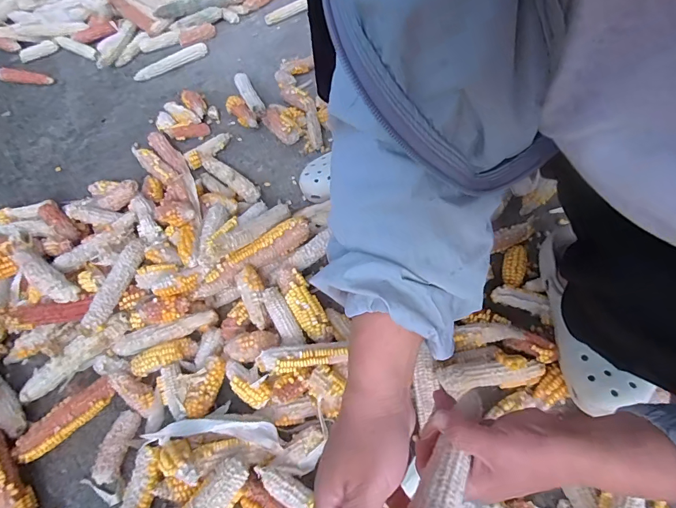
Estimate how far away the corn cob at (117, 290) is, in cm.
59.9
